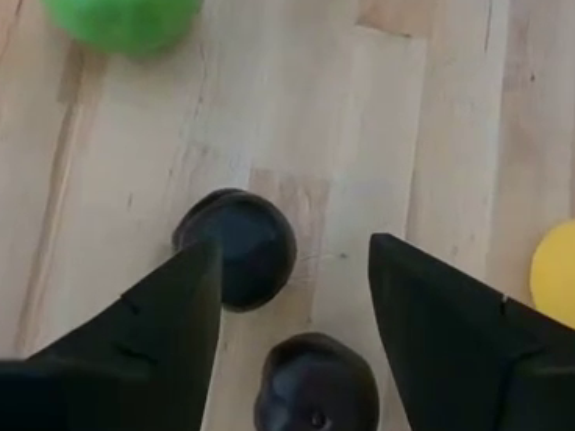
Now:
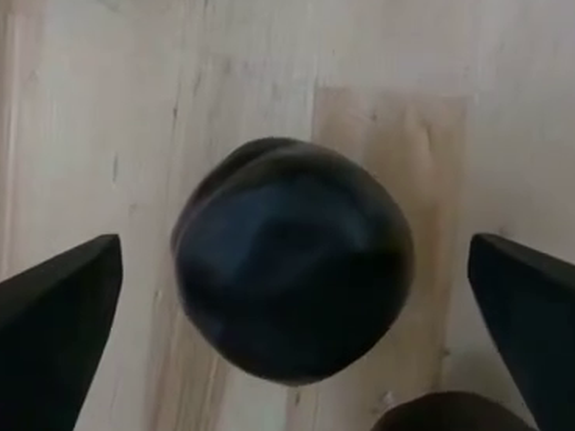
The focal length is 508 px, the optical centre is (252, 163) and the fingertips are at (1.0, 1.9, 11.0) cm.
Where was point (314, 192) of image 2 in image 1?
[254, 211]
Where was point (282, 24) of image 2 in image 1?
[237, 131]
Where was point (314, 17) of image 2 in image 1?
[254, 130]
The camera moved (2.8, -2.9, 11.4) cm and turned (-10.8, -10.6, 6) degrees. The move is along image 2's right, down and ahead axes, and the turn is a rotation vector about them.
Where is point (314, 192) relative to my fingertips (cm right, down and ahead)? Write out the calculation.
Match in image 1: (254, 211)
Lens distortion: small
Corrected for the turn = (254, 211) rotated by (10.8, 10.6, -6) degrees = (349, 109)
Disparity in y = 109 - 192 = -83 px
Pixels from centre = 109 - 163 = -54 px
Depth = (focal length * move down - pixels from centre * move ahead) / disparity = (508 * (-2.9) - (-54) * 11.4) / (-83) = (-1473.2 - (-615.6)) / (-83) = -857.6 / (-83) = 10.3 cm
Right of the camera = (x - centre x) * depth / focal length = (314 - 252) * 10.3 / 508 = 1.3 cm
Down from the camera = (y - centre y) * depth / focal length = (192 - 163) * 10.3 / 508 = 0.6 cm
Offset = (right, down, depth) - fingertips = (1.3, 0.6, 10.3) - (1.0, 1.9, 11.0) = (0.3, -1.3, -0.7) cm
Would the fingertips close on that exact spot? maybe
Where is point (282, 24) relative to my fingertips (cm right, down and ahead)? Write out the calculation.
Match in image 1: (237, 131)
Lens distortion: small
Corrected for the turn = (237, 131) rotated by (10.8, 10.6, -6) degrees = (324, 28)
Disparity in x = 324 - 282 = 42 px
Pixels from centre = 324 - 252 = 72 px
Depth = (focal length * move right - pixels from centre * move ahead) / disparity = (508 * 2.8 - 72 * 11.4) / 42 = (1422.4 - 820.8) / 42 = 601.6 / 42 = 14.3 cm
Right of the camera = (x - centre x) * depth / focal length = (282 - 252) * 14.3 / 508 = 0.8 cm
Down from the camera = (y - centre y) * depth / focal length = (24 - 163) * 14.3 / 508 = -3.9 cm
Offset = (right, down, depth) - fingertips = (0.8, -3.9, 14.3) - (1.0, 1.9, 11.0) = (-0.2, -5.8, 3.3) cm
Would the fingertips close on that exact spot? no
